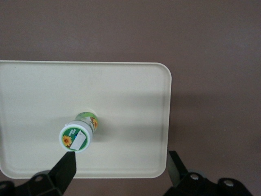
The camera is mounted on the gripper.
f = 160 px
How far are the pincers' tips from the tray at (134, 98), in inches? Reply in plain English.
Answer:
The gap between the jaw tips and the tray at (134, 98) is about 7.8in.
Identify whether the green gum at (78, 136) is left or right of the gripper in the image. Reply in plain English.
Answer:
In the photo, the green gum at (78, 136) is found to the left of the gripper.
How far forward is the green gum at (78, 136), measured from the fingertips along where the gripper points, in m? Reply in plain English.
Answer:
The approach depth from the fingertips to the green gum at (78, 136) is about 0.112m.
